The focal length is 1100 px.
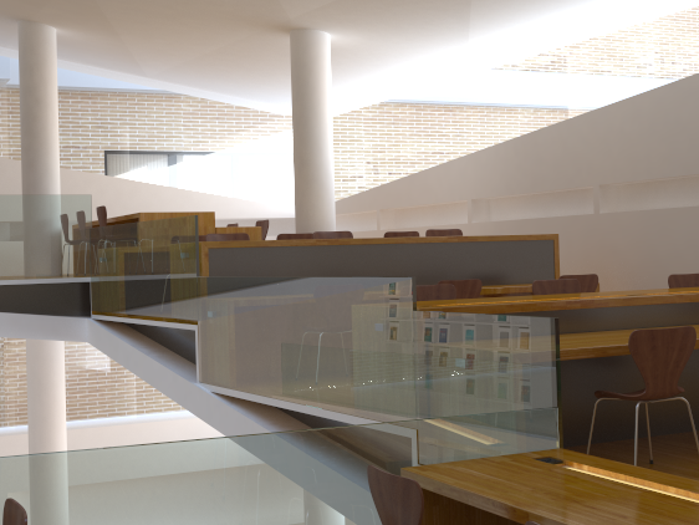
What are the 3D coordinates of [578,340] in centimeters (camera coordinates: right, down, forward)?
(115, 39, 553)

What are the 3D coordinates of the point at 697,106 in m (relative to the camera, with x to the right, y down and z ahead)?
(2.82, -1.27, 8.93)

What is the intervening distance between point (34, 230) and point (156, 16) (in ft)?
9.49

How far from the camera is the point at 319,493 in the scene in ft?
13.9

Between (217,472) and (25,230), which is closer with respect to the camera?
(217,472)

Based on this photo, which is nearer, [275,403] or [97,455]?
[97,455]

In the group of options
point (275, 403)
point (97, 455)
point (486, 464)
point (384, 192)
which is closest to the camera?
point (97, 455)

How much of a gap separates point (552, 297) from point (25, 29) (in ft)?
27.6

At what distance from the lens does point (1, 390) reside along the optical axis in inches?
568

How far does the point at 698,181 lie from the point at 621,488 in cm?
598

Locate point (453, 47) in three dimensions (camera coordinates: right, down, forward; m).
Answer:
(1.12, -2.31, 11.81)

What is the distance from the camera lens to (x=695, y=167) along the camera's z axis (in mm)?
8972

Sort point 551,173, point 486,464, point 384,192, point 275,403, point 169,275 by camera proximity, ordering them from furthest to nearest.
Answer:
point 384,192, point 551,173, point 169,275, point 275,403, point 486,464

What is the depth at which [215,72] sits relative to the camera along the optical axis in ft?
46.7

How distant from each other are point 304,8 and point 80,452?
743cm

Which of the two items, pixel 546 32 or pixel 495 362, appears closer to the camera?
pixel 495 362

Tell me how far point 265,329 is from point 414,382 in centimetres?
172

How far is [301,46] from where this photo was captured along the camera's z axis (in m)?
11.5

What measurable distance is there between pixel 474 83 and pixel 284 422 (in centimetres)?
611

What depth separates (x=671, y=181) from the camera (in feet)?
31.3

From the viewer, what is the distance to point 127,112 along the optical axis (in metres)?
15.2

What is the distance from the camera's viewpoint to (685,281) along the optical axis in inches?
307

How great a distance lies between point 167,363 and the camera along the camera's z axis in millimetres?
8637
